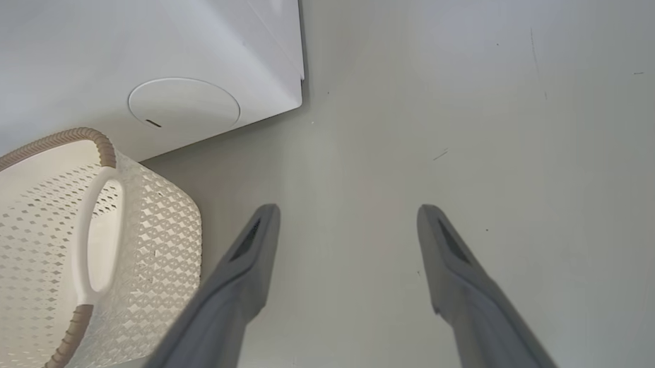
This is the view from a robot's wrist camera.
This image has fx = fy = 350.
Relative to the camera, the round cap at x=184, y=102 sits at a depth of 33.6 cm.
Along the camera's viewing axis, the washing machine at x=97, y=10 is 22.5 cm out.
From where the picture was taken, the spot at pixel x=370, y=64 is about 37.0 cm away.
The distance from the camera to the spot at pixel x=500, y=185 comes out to 28.2 cm.
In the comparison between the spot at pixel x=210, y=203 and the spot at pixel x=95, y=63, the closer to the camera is the spot at pixel x=95, y=63.
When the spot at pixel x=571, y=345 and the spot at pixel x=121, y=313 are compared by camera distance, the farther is the spot at pixel x=121, y=313.
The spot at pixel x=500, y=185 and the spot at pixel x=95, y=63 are 34.2 cm apart.
